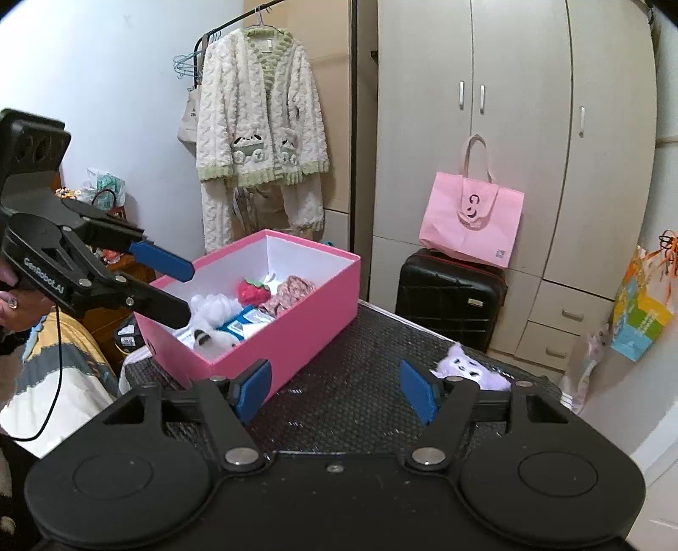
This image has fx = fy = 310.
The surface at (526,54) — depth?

It's about 66 cm away.

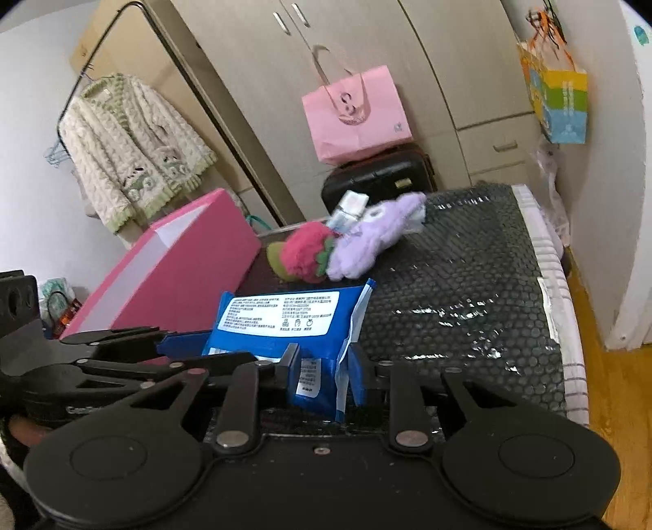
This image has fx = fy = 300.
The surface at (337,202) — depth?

It's about 97 cm away.

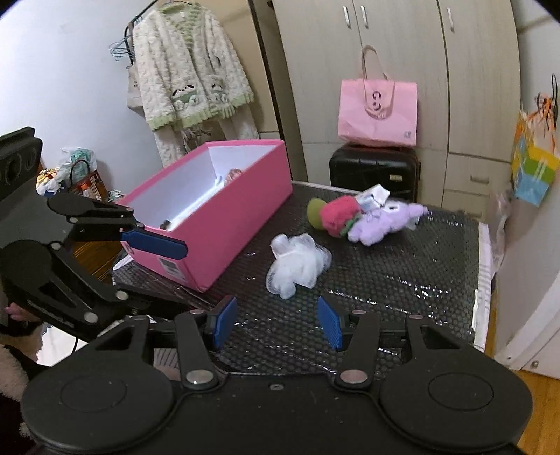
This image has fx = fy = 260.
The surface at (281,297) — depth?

It's about 31 cm away.

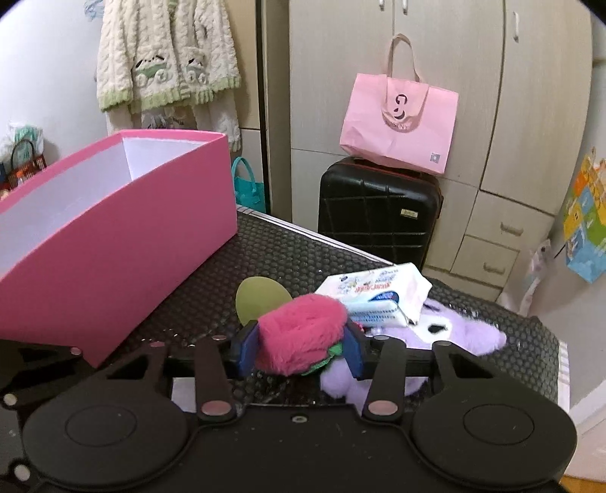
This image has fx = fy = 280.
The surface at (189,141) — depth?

It's about 26 cm away.

